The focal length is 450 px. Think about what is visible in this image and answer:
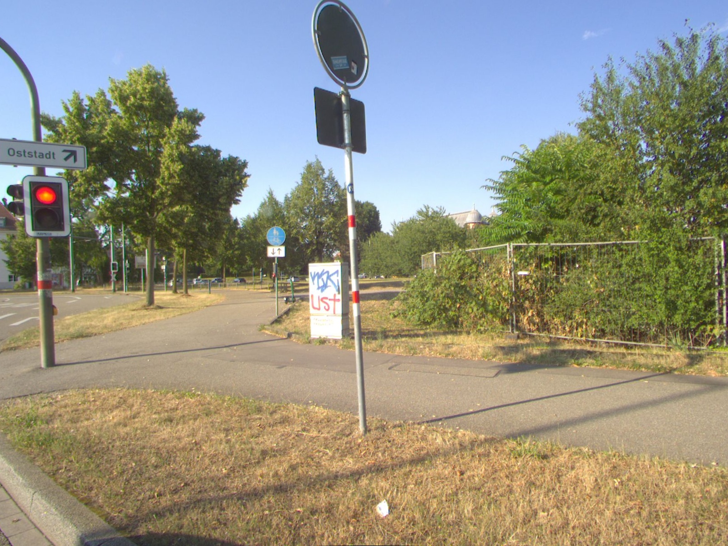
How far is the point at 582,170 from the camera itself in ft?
28.4

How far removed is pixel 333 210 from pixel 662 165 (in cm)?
2438

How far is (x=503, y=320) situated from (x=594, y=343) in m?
1.86

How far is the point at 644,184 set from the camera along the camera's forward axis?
811cm

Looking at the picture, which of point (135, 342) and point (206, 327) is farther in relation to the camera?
point (206, 327)

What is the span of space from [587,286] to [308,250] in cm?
2247

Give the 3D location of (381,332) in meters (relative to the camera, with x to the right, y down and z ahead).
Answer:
(0.42, 1.36, 10.48)

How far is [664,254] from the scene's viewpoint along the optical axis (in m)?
7.69

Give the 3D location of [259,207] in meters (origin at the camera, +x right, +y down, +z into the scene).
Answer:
(-10.08, -6.06, 43.24)

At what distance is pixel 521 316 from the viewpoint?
9.32 m

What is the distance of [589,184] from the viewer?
8.74 metres

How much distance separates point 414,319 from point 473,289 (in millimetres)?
2686

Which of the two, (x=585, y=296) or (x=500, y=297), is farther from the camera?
(x=500, y=297)

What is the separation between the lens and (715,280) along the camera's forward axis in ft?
24.0

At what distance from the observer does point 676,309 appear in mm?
7627

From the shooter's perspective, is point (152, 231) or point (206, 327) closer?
point (206, 327)

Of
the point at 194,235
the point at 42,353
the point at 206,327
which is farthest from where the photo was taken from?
the point at 194,235

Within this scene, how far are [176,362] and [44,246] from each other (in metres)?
59.6

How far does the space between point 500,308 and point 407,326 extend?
117 inches

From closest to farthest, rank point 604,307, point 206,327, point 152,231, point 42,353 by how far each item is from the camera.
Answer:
1. point 604,307
2. point 42,353
3. point 206,327
4. point 152,231

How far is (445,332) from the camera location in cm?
1039

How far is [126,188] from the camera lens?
21.1 metres

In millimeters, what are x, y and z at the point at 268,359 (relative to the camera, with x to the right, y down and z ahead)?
(-1614, 1403, 7519)
